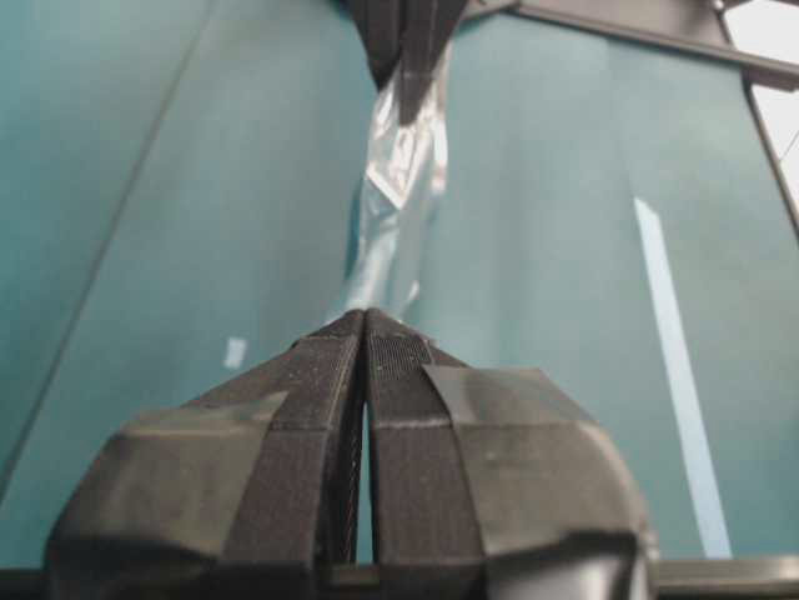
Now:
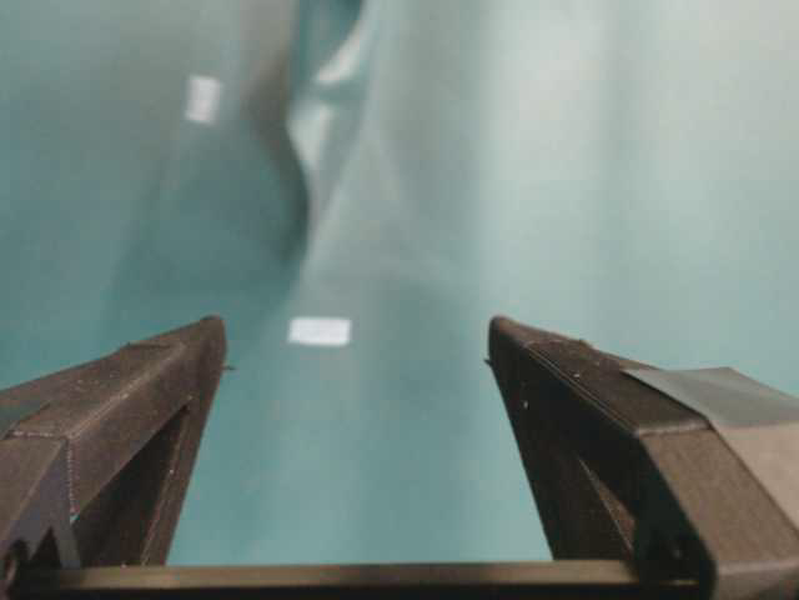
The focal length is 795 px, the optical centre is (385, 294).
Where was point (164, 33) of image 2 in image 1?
[229, 306]
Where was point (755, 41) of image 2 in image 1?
[594, 336]
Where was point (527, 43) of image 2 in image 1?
[452, 328]
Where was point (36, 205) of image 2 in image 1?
[140, 404]
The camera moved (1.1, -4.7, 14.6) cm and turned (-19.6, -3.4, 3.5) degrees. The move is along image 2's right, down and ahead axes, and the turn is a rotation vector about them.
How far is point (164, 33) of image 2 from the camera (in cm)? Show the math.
In image 1: (229, 306)
Lens distortion: small
With the camera's turn undone = (229, 306) rotated by (19.6, 3.4, -3.5) degrees = (263, 35)
Parallax in x = 263 - 164 = 99 px
Pixels from centre = 263 - 385 = -122 px
Depth = (focal length * move right - pixels from centre * move ahead) / parallax = (795 * 1.1 - (-122) * 14.6) / 99 = (874.5 - (-1781.2)) / 99 = 2655.7 / 99 = 26.8 cm
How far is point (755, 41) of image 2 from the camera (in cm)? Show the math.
In image 1: (594, 336)
Lens distortion: small
With the camera's turn undone = (594, 336) rotated by (19.6, 3.4, -3.5) degrees = (650, 40)
Parallax in x = 650 - 755 = -105 px
Pixels from centre = 650 - 385 = 265 px
Depth = (focal length * move right - pixels from centre * move ahead) / parallax = (795 * 1.1 - 265 * 14.6) / (-105) = (874.5 - 3869) / (-105) = -2994.5 / (-105) = 28.5 cm
